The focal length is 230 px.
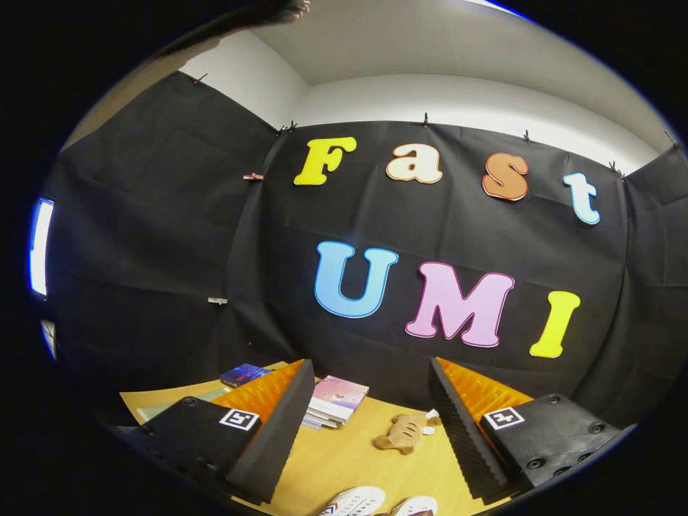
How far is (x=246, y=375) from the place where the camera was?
0.68 meters

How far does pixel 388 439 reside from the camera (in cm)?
41.9

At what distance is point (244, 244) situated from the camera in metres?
1.20

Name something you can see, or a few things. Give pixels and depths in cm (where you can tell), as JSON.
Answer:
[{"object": "dark blue book", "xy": [244, 374], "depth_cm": 67.5}, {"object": "wooden table", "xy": [341, 459]}, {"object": "small tan plush toy", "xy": [404, 432], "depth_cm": 44.7}]

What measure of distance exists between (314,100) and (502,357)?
223.7 centimetres

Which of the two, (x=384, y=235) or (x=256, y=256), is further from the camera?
(x=256, y=256)

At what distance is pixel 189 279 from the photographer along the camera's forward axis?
94.9 centimetres

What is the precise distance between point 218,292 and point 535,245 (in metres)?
1.45

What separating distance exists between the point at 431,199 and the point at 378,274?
0.40 m

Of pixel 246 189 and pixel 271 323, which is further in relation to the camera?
pixel 246 189

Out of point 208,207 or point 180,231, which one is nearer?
point 180,231

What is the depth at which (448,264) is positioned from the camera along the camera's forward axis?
0.78 metres

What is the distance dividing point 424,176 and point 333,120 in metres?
0.89

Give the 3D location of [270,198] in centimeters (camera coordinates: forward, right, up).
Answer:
(125.0, -42.2, 38.6)

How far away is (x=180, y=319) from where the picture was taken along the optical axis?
2.837 ft

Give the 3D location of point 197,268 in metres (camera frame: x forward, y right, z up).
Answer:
(0.998, -0.727, -0.049)

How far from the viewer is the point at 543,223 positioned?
64.6cm

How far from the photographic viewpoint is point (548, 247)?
626 millimetres
